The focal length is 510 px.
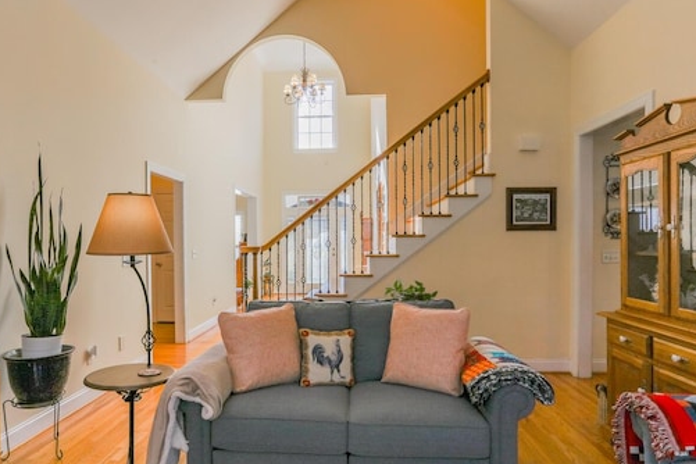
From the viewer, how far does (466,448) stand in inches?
88.7

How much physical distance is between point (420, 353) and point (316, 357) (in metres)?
0.56

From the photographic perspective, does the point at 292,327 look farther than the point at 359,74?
No

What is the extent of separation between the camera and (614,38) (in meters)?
4.19

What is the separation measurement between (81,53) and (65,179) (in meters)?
0.98

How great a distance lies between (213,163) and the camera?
7209mm

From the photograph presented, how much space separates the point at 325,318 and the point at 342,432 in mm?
779

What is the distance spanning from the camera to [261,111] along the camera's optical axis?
10763mm

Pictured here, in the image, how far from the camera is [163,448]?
7.24 ft

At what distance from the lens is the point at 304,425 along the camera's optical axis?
2.28 meters

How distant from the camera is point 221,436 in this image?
228 cm

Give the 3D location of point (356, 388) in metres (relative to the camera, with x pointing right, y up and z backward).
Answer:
(0.04, -0.83, -2.70)

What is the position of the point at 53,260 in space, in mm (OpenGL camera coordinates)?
(-1990, -192, -3340)

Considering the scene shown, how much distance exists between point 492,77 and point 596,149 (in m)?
1.15

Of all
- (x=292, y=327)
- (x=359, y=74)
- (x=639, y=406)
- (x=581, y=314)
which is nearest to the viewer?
(x=639, y=406)

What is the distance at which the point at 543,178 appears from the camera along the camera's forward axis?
4.99 meters

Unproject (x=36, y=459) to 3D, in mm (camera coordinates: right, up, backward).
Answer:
(-1810, -1321, -2828)

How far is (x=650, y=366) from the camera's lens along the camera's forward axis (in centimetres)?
286

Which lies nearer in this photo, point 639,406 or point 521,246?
point 639,406

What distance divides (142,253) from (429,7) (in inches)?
186

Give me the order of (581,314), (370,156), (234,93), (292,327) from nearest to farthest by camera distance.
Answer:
(292,327), (581,314), (234,93), (370,156)

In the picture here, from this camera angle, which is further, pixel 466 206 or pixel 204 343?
pixel 204 343

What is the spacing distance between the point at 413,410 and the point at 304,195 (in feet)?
28.5
